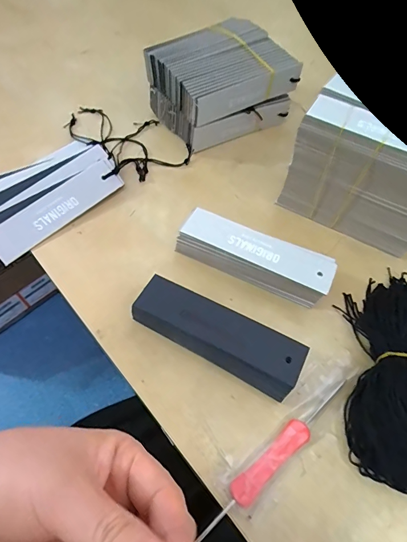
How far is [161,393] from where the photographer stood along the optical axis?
25.9 centimetres

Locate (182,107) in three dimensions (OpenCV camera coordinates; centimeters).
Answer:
(-2.2, -16.7, 36.9)

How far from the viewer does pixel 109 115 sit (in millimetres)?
427

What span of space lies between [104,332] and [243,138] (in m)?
0.269

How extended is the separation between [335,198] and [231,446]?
0.221 m

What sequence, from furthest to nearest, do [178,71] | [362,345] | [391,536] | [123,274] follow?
[178,71]
[123,274]
[362,345]
[391,536]

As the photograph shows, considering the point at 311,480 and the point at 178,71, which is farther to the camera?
the point at 178,71

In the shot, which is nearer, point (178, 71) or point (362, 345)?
point (362, 345)

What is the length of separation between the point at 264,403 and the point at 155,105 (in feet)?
1.101

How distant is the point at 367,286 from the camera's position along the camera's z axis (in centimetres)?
31.7

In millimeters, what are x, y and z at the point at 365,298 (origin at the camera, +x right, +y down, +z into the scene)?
(139, 23, 311)

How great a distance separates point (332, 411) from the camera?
0.837 ft

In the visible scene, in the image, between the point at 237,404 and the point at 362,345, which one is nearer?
the point at 237,404

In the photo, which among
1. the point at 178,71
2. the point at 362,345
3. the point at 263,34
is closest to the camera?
the point at 362,345

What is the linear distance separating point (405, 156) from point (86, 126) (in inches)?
12.80

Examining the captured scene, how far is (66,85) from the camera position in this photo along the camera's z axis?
445 mm

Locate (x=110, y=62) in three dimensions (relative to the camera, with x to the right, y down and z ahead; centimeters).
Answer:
(-12.0, -26.8, 46.7)

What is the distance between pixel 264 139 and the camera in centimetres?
42.0

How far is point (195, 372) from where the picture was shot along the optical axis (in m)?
0.271

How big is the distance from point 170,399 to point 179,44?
347mm

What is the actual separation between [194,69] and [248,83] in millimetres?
55

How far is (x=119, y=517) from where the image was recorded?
143mm

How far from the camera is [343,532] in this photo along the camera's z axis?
0.220 m
